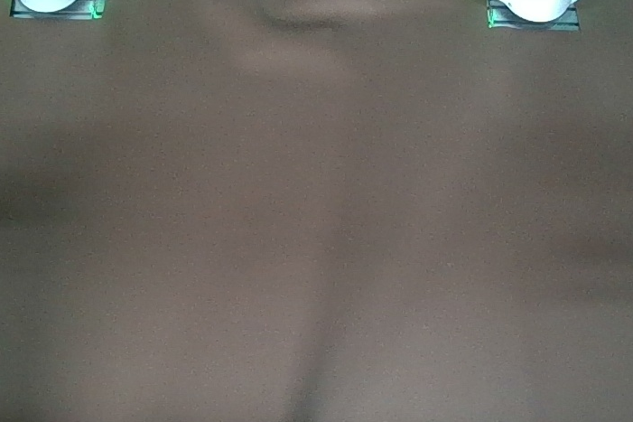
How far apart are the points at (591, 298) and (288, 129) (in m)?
0.64
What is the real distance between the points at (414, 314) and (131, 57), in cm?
76.7
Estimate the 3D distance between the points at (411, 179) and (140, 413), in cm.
64.9
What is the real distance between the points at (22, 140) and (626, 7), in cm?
128.9
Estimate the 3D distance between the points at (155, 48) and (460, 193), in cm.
68.6
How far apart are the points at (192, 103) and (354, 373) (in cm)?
61.2
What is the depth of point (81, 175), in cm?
113.7
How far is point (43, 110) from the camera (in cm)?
118.1
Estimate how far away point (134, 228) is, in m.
1.10
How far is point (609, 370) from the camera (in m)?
1.02
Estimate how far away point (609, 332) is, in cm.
103.9
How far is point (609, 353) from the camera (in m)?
1.03
